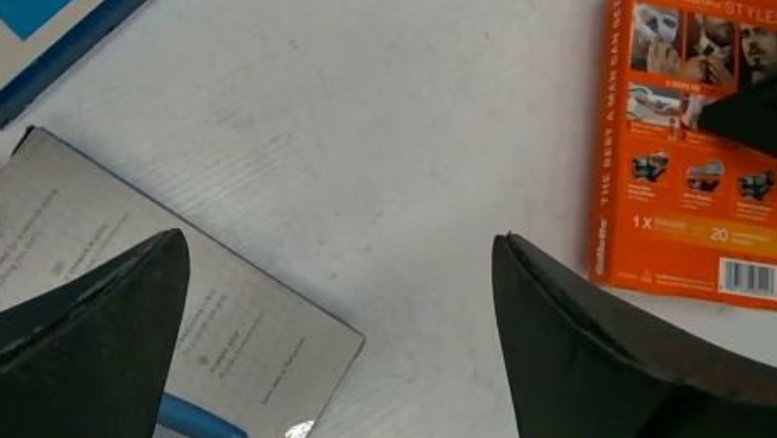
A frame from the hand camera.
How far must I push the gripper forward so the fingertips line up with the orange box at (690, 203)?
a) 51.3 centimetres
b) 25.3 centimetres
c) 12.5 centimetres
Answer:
c
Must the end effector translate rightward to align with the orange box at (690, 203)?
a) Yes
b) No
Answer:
a
